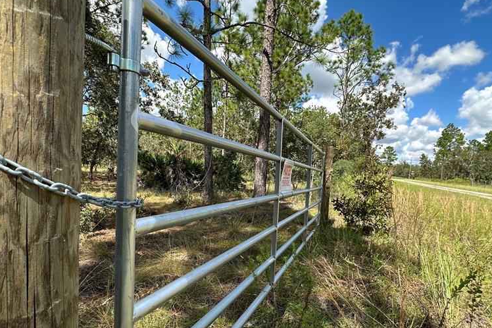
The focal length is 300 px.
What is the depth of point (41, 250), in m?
1.184
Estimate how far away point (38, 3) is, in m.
1.155
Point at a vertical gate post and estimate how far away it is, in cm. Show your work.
Position in the image: (276, 204)
Edges: (272, 282), (280, 119)
Size in pixels = √((280 - 272)² + (282 - 119)²) = 163 px
Actual size ≈ 131.1 cm
Distance from the camera = focal length × actual size / size in pixels = 300 × 131.1 / 163 = 241.3 cm
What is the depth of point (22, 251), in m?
1.168
